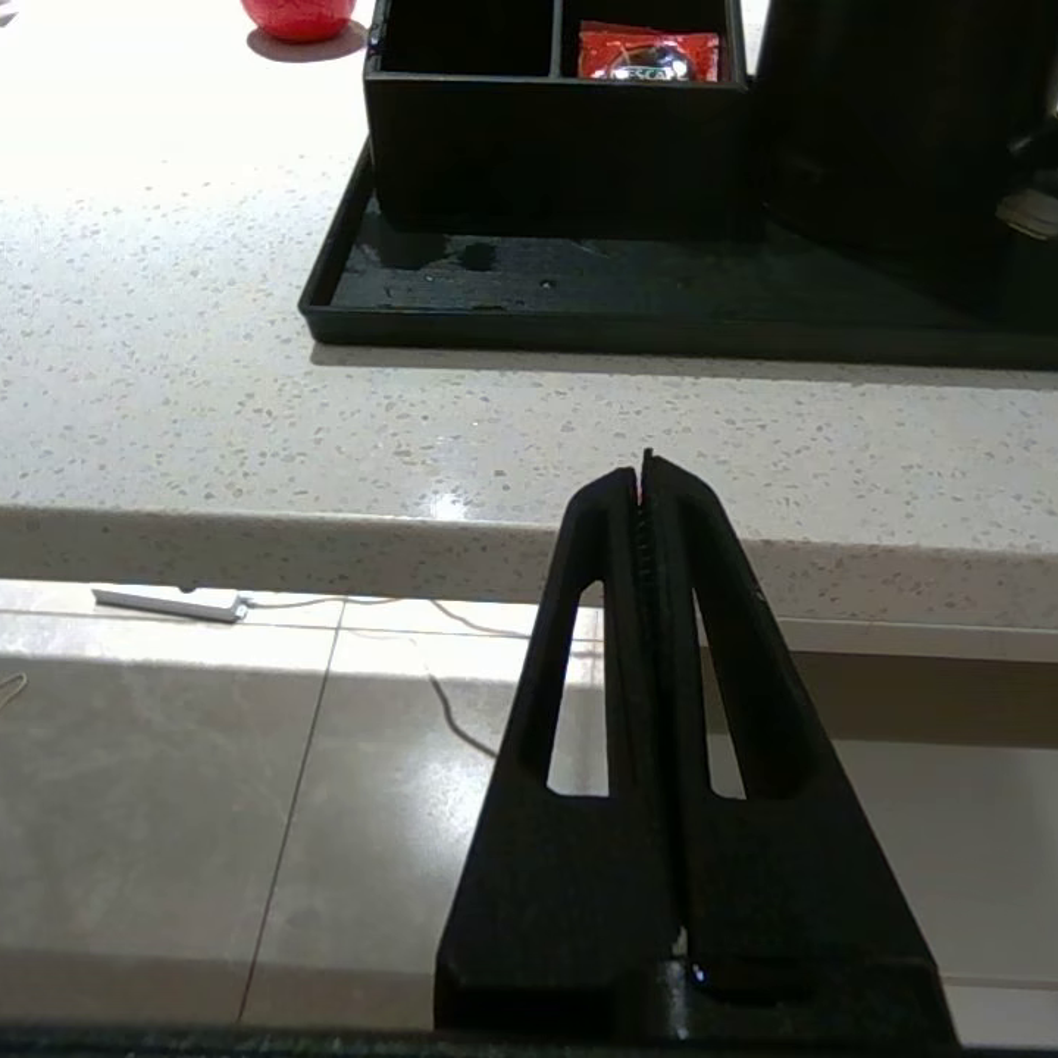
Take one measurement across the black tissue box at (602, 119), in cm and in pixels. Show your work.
Real size ≈ 15.9 cm
Edges: (369, 119), (748, 119)
Size in the image = 748 - 369 = 379 px
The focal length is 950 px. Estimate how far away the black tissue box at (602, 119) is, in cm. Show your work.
Depth = focal length · real size / size in the image = 950 · 15.9 / 379 = 39.9 cm
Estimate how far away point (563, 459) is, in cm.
31.8
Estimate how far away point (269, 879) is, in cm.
109.8
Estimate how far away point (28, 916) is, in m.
1.078
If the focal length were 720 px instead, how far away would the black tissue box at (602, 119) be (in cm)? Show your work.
Depth = focal length · real size / size in the image = 720 · 15.9 / 379 = 30.2 cm
